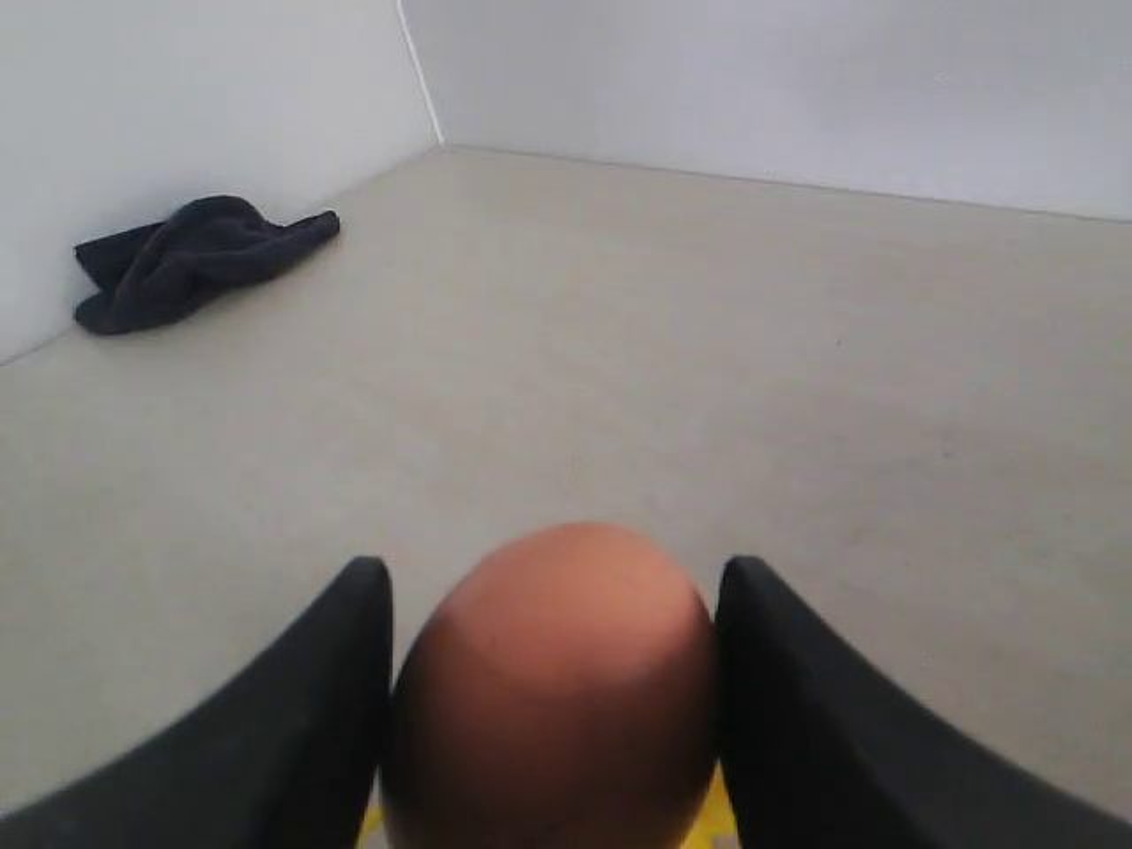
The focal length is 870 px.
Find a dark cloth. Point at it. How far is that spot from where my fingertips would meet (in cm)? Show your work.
Where the fingertips would meet: pixel (559, 619), depth: about 12.0 cm
Dark cloth: pixel (197, 257), depth: about 67.4 cm
Forward = object depth - fingertip depth = 67.4 - 12.0 = 55.4 cm
Right of the fingertips: about -28.1 cm
Down from the fingertips: about -13.2 cm
Distance = sqrt(forward^2 + right^2 + down^2) = sqrt(55.4^2 + (-28.1)^2 + (-13.2)^2) = 63.5 cm
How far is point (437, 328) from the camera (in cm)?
56.2
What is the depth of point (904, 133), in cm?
51.3
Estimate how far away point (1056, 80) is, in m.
0.436
